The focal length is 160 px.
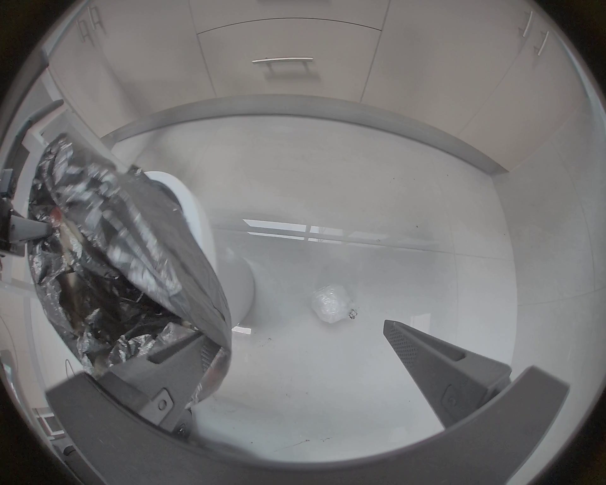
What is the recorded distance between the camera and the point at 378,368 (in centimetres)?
29.2

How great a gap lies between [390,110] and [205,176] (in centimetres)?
59.5

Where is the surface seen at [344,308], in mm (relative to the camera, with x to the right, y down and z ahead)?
(76, 118, 278)

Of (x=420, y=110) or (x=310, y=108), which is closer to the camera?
(x=420, y=110)

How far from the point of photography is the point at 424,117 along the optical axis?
360 mm

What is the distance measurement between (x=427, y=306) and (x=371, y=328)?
16.5 centimetres

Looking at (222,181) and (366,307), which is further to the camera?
(222,181)

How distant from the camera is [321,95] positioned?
0.378 metres

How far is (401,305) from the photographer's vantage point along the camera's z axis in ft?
1.095

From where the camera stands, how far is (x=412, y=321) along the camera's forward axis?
323 mm

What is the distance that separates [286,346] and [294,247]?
216 millimetres

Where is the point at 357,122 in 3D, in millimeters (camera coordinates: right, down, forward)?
(199, -436, 495)

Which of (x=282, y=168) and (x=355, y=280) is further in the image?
(x=282, y=168)

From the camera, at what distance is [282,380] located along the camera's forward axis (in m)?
0.282

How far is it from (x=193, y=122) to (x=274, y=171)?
493mm

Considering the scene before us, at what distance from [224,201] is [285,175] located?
0.581ft

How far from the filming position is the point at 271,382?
27.9 cm

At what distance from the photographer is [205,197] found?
15.66 inches

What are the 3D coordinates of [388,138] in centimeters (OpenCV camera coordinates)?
(31.1, -37.9, 49.1)

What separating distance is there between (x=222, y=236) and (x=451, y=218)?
676 mm

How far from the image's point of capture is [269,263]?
35.6 cm
